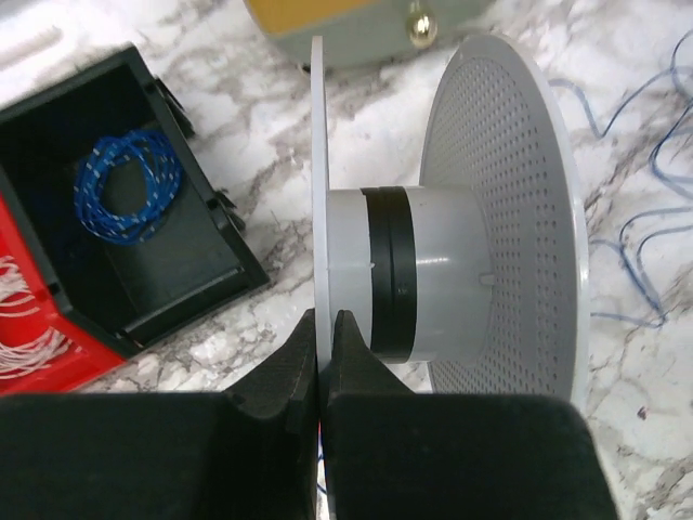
Q: Depth of pixel (26, 48) from the viewer, in inches?
A: Around 14.1 inches
Q: Between pixel (4, 351) and pixel (121, 477), which is further from where the shot was taken?
A: Pixel (4, 351)
Q: Between pixel (164, 257) and pixel (276, 460), which is at greater depth?
A: Pixel (164, 257)
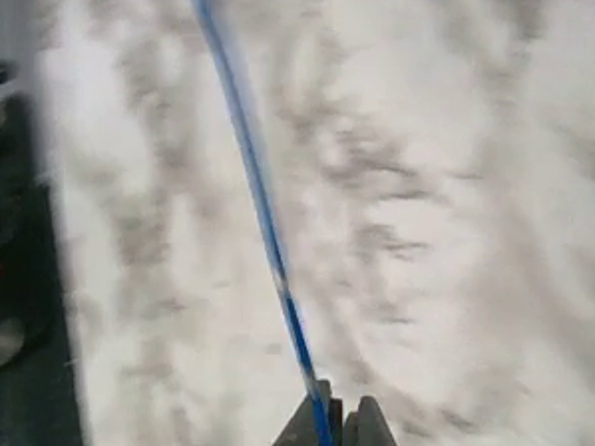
Q: Depth of pixel (582, 315) from the viewer, in inches?
A: Around 10.6 inches
Q: Between pixel (422, 36) and pixel (552, 389), which is further from where the shot was taken?
A: Pixel (422, 36)
Q: Between pixel (6, 361) and pixel (215, 200), which is at greater depth?
A: Pixel (6, 361)
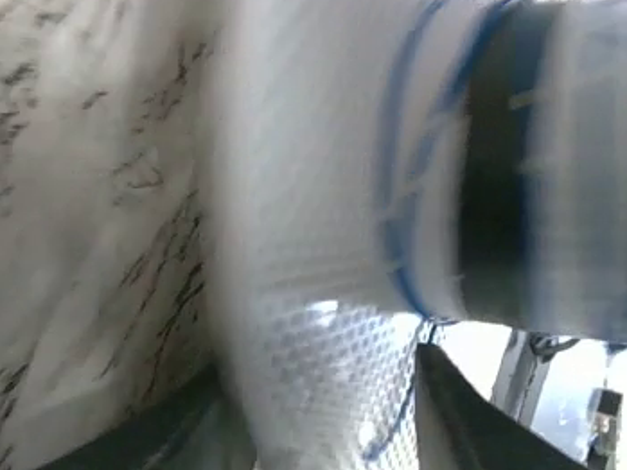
Q: Depth of pixel (60, 74) from the viewer, in inches?
A: Around 4.0 inches
Q: Between pixel (397, 52) and pixel (40, 61), which is further from where the shot was taken?
A: Pixel (397, 52)
Q: Between pixel (340, 74) and pixel (133, 246), which is at greater depth?
A: Pixel (340, 74)
